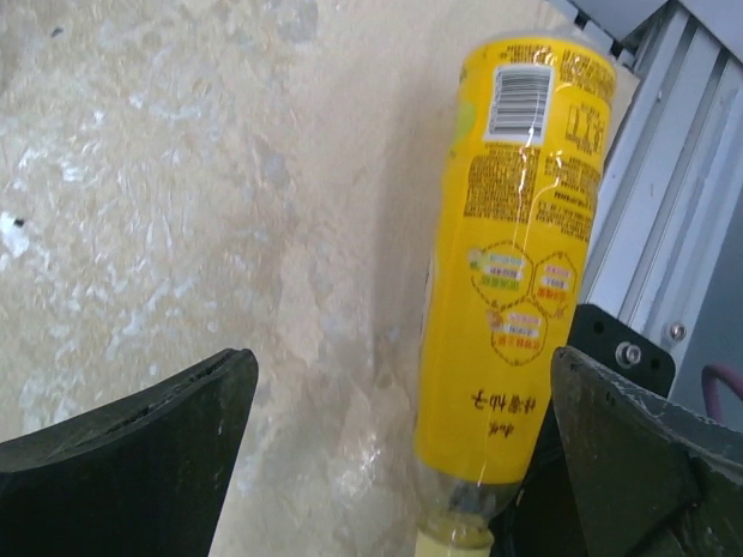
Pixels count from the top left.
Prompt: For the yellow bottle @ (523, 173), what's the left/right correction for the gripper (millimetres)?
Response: 42 millimetres to the right.

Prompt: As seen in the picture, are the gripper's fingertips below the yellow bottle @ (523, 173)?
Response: Yes.

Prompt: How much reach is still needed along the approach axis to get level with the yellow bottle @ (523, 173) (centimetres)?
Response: 7.2 centimetres.

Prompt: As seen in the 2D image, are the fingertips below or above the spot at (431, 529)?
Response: Above.

